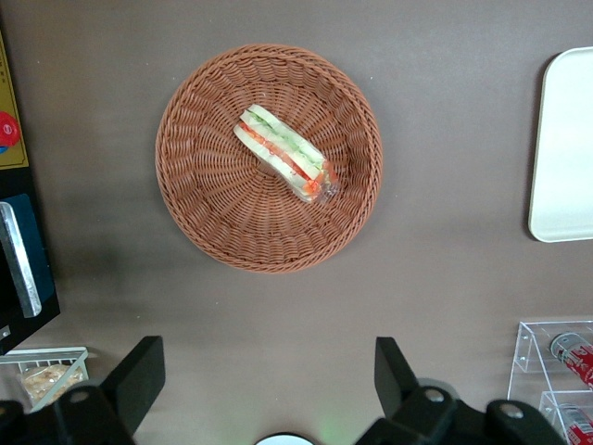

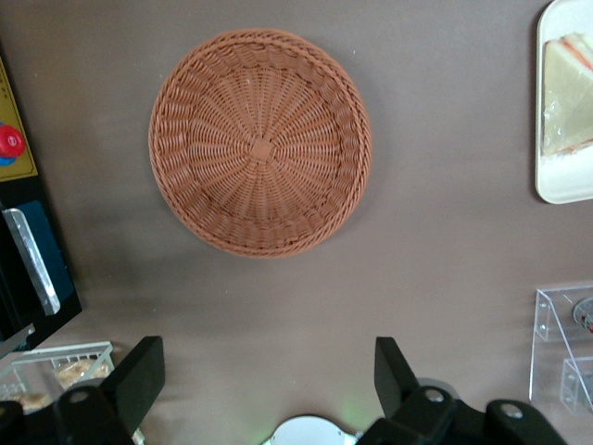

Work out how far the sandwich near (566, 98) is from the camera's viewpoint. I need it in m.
0.470 metres

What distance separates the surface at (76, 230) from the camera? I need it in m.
0.576 metres

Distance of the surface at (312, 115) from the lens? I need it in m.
0.488 metres

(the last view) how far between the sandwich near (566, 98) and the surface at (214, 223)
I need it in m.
0.506 metres

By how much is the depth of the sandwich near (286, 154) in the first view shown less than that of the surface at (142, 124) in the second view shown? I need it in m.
0.107 metres

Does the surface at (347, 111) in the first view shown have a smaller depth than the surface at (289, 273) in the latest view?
yes

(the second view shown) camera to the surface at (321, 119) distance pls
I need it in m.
0.489 metres

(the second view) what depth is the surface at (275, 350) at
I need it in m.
0.631 metres

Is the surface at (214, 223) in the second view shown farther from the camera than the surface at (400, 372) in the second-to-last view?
yes

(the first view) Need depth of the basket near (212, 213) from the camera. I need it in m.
0.525 metres

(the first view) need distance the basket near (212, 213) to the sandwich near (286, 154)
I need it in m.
0.173 metres

